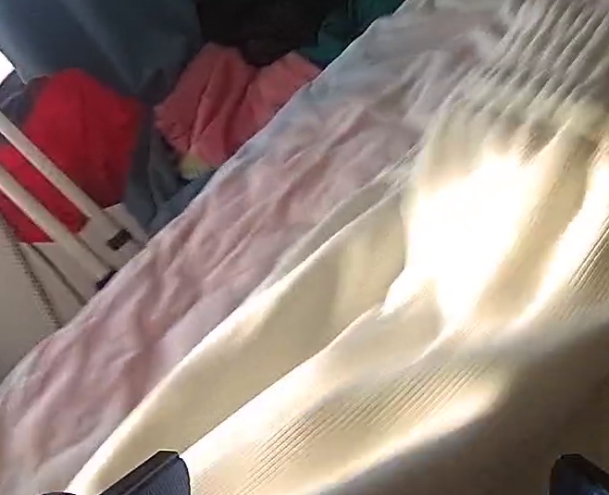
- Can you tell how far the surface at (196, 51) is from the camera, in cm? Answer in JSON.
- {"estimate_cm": 161}
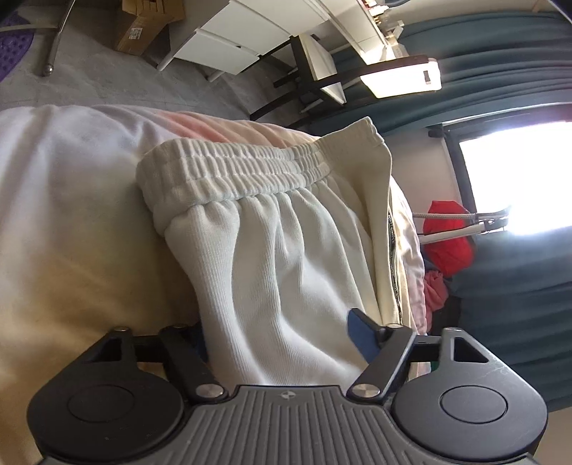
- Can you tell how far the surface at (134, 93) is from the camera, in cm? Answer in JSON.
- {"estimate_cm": 73}
